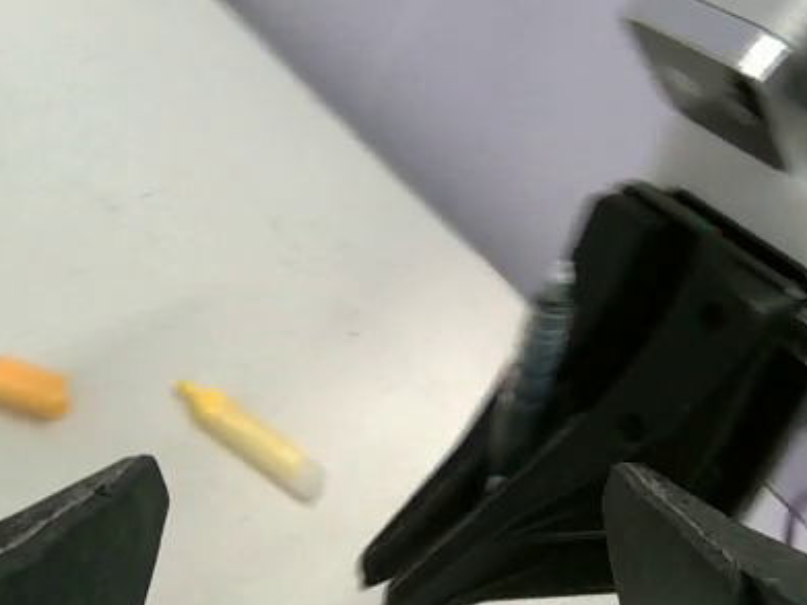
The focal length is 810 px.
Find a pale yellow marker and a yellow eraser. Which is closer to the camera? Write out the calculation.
Pale yellow marker: at (221, 416), depth ≈ 47.6 cm
Yellow eraser: at (15, 385), depth ≈ 41.1 cm
Compare the depths: 41.1 < 47.6
Closer to the camera: yellow eraser
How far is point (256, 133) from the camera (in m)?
0.669
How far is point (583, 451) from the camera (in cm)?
20.3
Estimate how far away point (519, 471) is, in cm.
21.6
